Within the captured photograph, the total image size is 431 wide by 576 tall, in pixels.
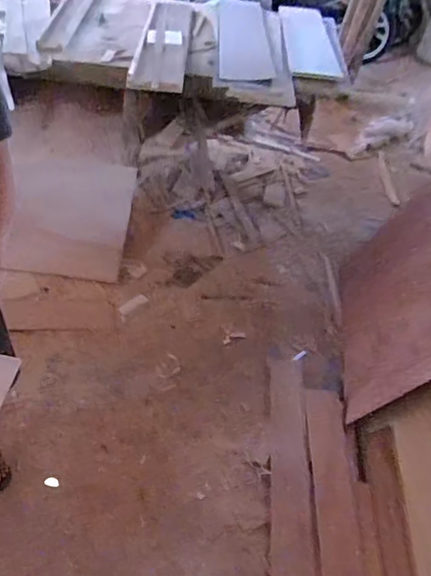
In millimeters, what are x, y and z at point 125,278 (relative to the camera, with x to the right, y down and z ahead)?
(-449, -30, 2550)

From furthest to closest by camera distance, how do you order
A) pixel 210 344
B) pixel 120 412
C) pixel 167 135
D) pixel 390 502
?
pixel 167 135, pixel 210 344, pixel 120 412, pixel 390 502

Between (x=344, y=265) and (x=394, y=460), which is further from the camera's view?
(x=344, y=265)

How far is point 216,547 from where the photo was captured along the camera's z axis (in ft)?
5.310

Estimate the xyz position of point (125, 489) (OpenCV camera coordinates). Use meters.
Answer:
(-0.328, 0.742, 1.756)

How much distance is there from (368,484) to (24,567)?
1256 millimetres

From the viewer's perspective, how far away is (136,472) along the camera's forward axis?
1822mm

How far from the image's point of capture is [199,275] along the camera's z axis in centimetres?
270.7

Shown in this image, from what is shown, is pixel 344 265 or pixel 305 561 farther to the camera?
pixel 344 265

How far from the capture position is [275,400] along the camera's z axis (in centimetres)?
213.3

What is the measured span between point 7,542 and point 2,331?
69.5 centimetres

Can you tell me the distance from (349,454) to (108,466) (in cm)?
91.7

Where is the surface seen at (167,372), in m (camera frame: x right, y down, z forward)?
(-0.212, 0.376, 2.211)

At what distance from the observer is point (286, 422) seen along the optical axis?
2044 millimetres

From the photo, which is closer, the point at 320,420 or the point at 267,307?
the point at 320,420

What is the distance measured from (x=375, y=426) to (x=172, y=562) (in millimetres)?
929

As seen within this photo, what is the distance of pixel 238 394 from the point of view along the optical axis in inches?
85.23

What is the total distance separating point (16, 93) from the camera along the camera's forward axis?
2.667 meters

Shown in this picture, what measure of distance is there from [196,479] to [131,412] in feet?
1.300

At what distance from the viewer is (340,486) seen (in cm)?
187.8

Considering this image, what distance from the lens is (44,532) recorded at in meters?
1.524

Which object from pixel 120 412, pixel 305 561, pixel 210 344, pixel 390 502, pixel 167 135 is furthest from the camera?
pixel 167 135

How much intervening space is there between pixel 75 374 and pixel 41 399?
0.826 ft
